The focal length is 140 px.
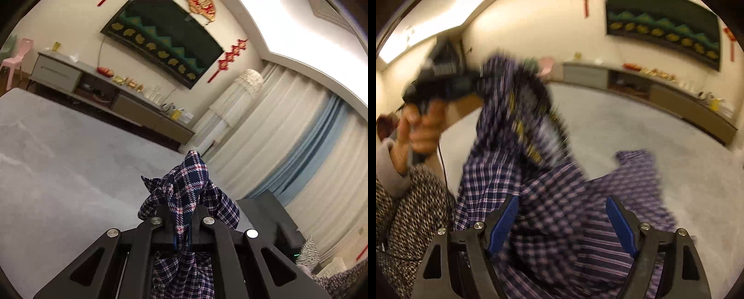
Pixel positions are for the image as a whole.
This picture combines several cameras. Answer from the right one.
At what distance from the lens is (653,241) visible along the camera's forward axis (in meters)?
0.057

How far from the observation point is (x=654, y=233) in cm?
6.4

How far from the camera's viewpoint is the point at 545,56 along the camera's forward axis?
210.4 cm

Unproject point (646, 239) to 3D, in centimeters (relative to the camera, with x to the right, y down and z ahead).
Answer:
(4.9, 4.7, 6.0)

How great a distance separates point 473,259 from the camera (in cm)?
4.6

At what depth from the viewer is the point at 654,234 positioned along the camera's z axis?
6.3cm

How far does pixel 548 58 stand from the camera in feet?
6.887

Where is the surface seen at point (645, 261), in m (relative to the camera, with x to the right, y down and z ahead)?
(0.042, 0.052, 0.045)

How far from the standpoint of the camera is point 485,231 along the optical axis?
0.069m

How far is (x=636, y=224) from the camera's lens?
75mm

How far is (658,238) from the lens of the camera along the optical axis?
0.059m
